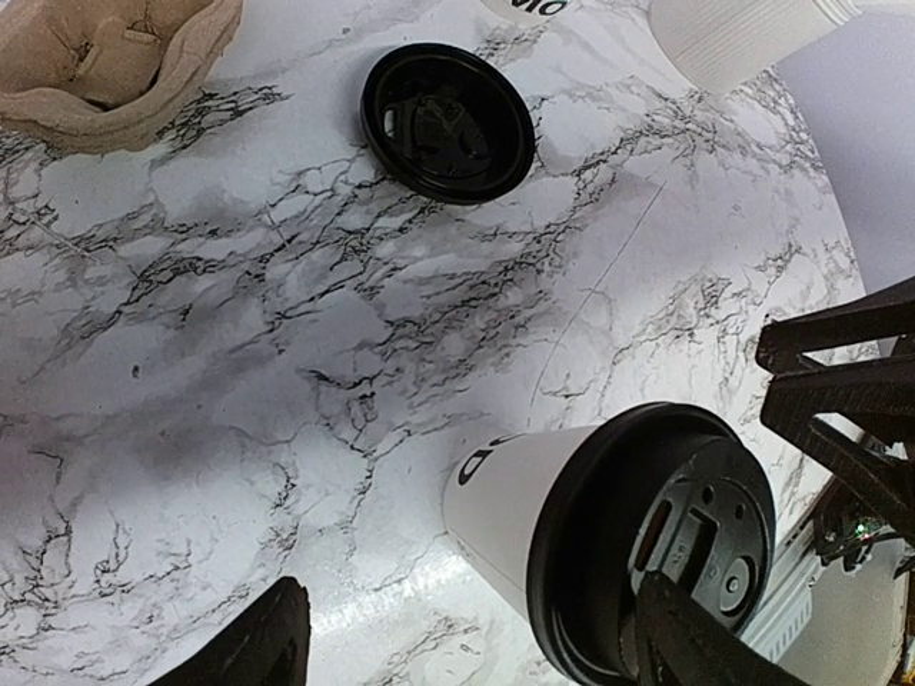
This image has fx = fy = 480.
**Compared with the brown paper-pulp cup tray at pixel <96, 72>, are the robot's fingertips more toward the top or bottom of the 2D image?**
The robot's fingertips are nearer the bottom of the 2D image than the brown paper-pulp cup tray at pixel <96, 72>.

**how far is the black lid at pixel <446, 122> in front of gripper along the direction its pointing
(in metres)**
About 0.194 m, forward only.

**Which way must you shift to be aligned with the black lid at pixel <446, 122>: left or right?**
The black lid at pixel <446, 122>? left.

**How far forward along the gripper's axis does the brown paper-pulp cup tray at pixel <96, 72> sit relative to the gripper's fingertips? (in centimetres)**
Around 12.4 cm to go.

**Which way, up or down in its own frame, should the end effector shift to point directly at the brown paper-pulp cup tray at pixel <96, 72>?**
You'd move up.

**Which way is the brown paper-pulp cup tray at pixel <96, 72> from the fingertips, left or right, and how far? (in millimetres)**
That's 169 mm left.

